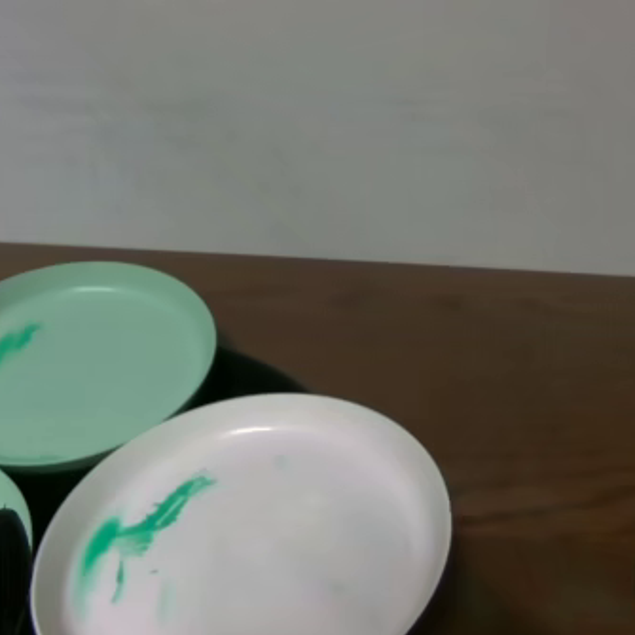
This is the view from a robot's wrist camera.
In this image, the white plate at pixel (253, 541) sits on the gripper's left.
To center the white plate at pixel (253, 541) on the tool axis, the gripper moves 3.4 cm to the left and 13.8 cm down.
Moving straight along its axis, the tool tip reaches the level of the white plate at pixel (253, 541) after 15.4 cm.
